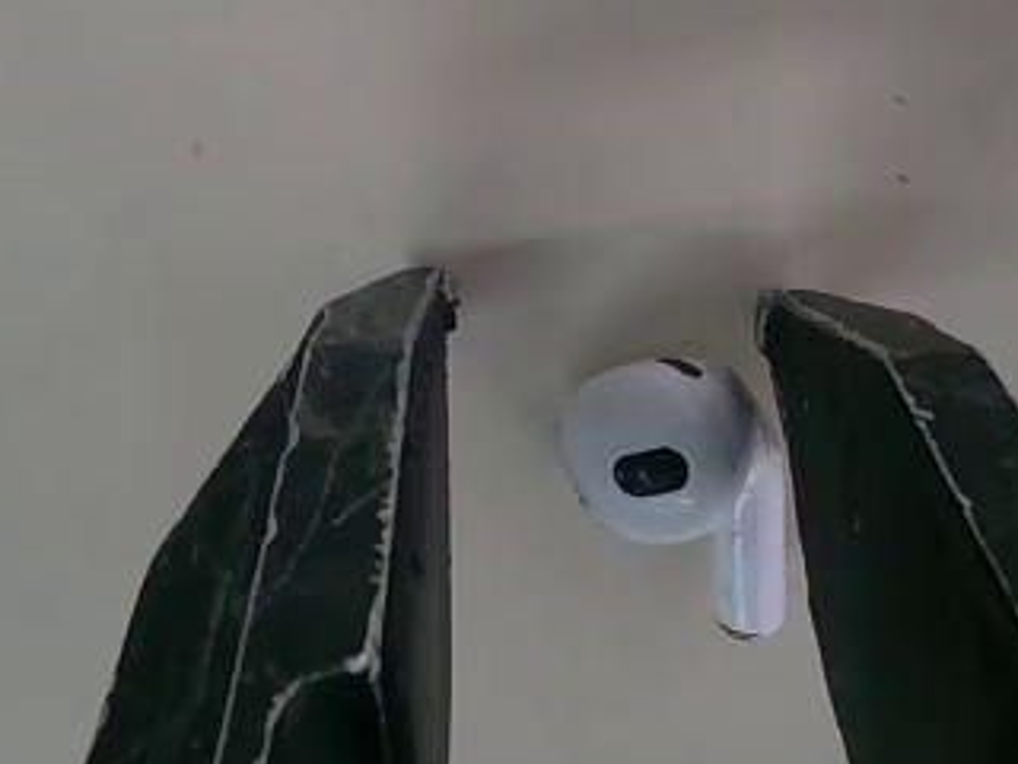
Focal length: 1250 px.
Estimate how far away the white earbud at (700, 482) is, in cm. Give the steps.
Physical span ≈ 1.5 cm
Endpoints: (649, 542), (759, 414)
Span in the image = √((759 − 649)² + (542 − 414)²) = 169 px
Distance = focal length × physical span ÷ span in the image = 1250 × 1.5 ÷ 169 = 11.1 cm
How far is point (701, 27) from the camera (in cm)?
9.9
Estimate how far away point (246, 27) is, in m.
0.099
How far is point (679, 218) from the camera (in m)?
0.101
